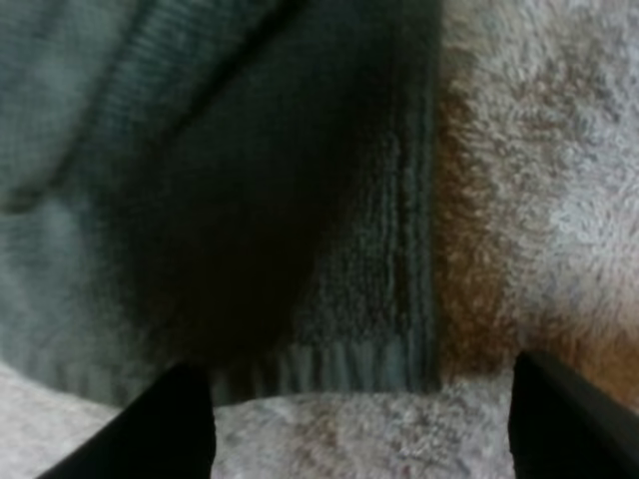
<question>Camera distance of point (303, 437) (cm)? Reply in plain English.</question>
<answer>I'd estimate 14.5 cm.</answer>
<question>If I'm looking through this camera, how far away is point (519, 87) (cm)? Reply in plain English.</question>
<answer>11.4 cm from the camera.</answer>
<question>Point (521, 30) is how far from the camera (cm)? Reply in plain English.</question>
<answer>Maybe 11.3 cm.</answer>
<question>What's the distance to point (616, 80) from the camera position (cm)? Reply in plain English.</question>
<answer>11.0 cm from the camera.</answer>
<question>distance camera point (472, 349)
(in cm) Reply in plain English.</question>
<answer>Estimated at 12.8 cm.</answer>
